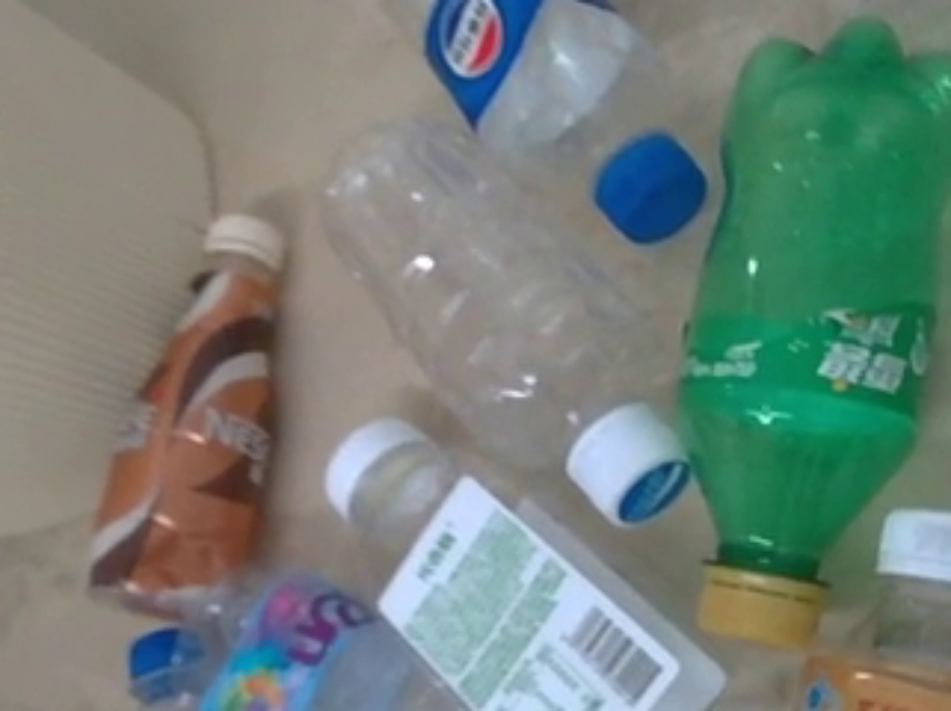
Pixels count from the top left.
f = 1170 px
**Question:** So how long's the bottle seen at (845, 140), in inches?
**Answer:** 6.3 inches

**Question:** The bottle seen at (845, 140) width, in inches?
**Answer:** 2.2 inches

